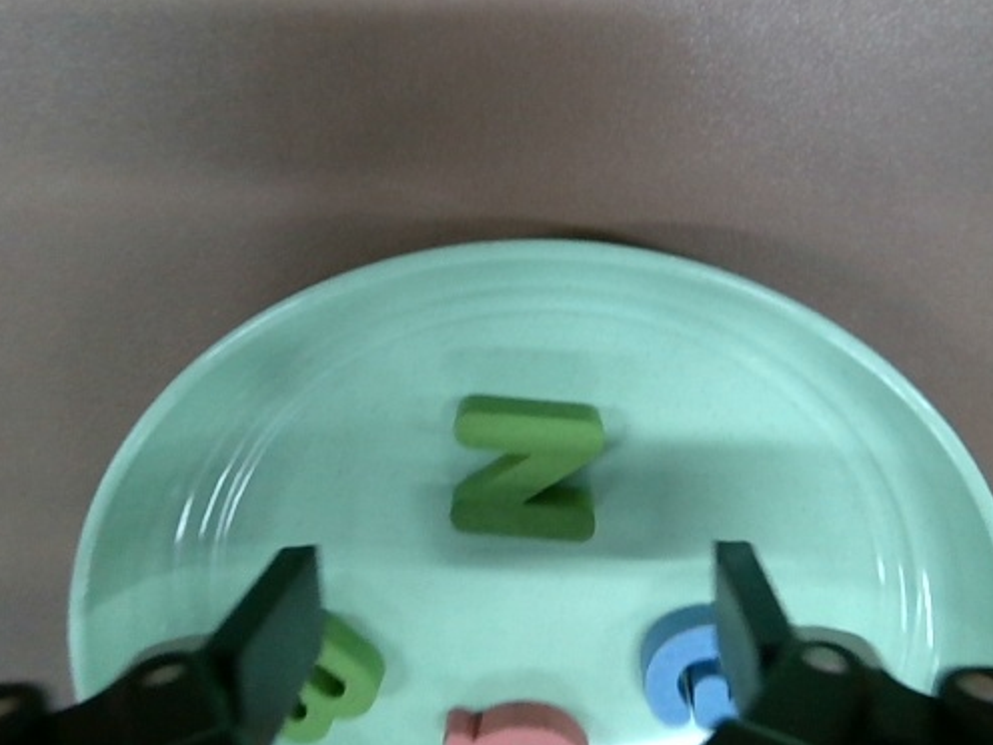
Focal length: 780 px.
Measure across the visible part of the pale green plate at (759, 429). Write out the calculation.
True size ≈ 17.1 cm
Edges: (97, 500), (991, 500)
Apparent size = 991 - 97 = 894 px
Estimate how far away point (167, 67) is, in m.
0.153
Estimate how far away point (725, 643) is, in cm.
13.9
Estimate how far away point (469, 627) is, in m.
0.185
